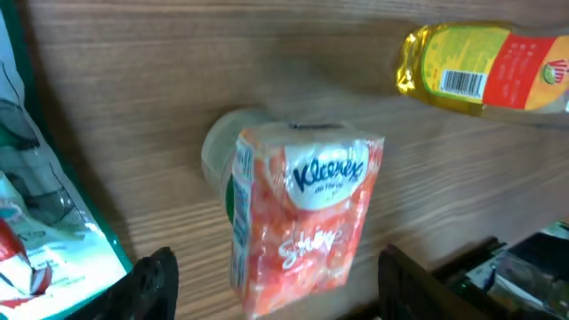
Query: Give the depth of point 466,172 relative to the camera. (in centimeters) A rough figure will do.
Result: 36 centimeters
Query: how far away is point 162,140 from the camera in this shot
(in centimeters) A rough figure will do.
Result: 18 centimeters
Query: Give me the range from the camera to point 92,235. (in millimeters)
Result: 165 millimeters
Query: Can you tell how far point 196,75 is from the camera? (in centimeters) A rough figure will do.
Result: 17 centimeters
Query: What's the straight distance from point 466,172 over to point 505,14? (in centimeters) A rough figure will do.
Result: 18 centimeters
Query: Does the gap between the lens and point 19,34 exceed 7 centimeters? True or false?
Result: True
